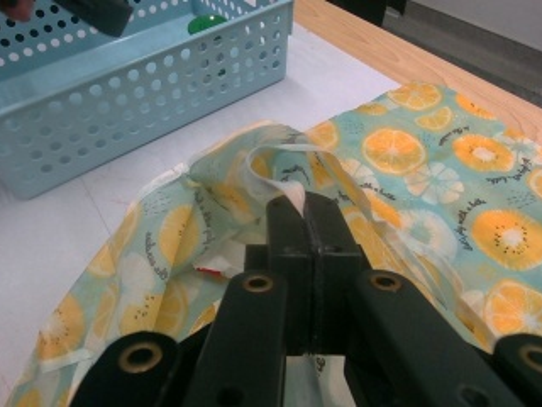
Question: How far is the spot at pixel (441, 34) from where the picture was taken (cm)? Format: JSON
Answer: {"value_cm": 160.2}

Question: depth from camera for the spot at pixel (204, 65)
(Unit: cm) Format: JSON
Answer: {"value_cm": 30.3}

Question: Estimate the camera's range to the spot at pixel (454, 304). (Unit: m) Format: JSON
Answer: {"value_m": 0.223}

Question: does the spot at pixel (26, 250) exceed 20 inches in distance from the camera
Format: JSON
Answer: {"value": false}

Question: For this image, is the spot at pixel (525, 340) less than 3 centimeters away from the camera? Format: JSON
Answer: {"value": false}

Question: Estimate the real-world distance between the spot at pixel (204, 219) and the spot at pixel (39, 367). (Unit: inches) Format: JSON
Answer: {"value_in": 5.1}

